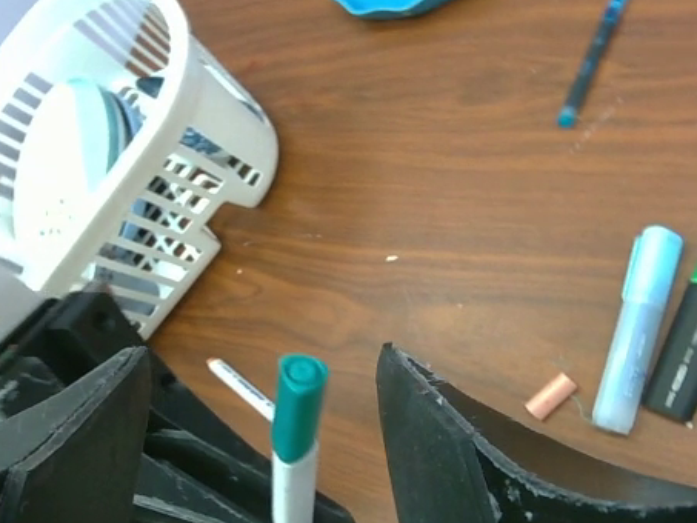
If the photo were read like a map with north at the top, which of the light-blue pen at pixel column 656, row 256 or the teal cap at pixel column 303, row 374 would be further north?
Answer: the light-blue pen
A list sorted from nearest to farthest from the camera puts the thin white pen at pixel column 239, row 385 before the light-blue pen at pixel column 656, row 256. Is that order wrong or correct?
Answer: wrong
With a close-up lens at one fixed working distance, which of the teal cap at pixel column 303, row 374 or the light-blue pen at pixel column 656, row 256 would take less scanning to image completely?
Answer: the teal cap
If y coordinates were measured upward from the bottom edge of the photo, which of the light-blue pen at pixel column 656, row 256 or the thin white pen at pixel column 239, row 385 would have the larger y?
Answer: the light-blue pen
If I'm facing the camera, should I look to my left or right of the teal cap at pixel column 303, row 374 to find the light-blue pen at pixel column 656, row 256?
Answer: left
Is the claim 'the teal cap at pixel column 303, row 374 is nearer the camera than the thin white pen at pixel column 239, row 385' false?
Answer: no
